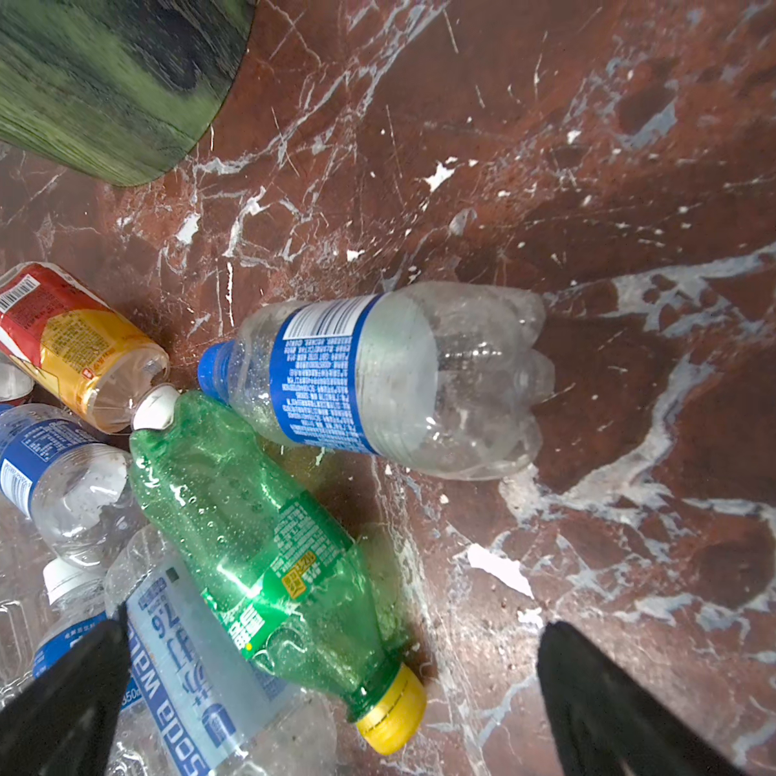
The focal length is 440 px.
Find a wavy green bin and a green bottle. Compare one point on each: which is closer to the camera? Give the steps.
Wavy green bin: at (96, 82), depth ≈ 21.8 cm
Green bottle: at (273, 559), depth ≈ 17.0 cm
Depths: 17.0 < 21.8
Answer: green bottle
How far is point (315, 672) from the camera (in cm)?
17.0
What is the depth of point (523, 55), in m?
0.178
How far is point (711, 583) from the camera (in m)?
0.144
